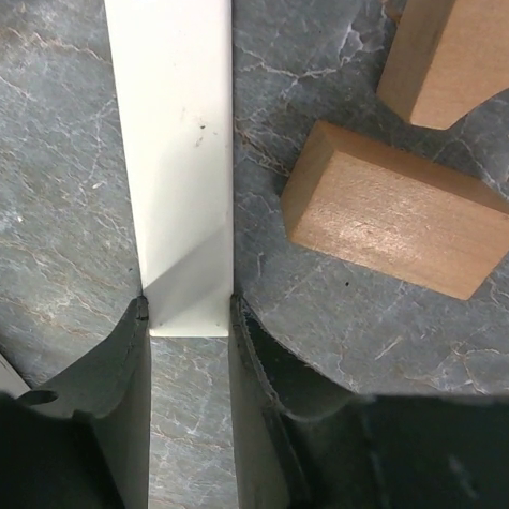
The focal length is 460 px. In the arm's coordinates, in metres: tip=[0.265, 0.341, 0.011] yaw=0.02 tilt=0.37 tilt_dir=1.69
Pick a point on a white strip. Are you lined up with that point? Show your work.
White strip: pixel (169, 29)
Spot straight below the gripper: (192, 306)
Error right in the image ~ -0.004 m
Error up in the image ~ 0.081 m
Image right, in the arm's axes = (cos(yaw), sin(yaw)) = (cos(0.02), sin(0.02)) = (1.000, 0.020)
Image up, in the arm's axes = (-sin(yaw), cos(yaw)) = (-0.020, 1.000)
Move = error right * image right + error up * image up = -0.004 * (1.000, 0.020) + 0.081 * (-0.020, 1.000) = (-0.006, 0.081) m
Goal = tip + move = (0.265, 0.341) + (-0.006, 0.081) = (0.259, 0.422) m
Length of the move = sqrt((-0.006)**2 + 0.081**2) = 0.081 m
Lined up (within 0.02 m)? 0.081 >= 0.02, so no
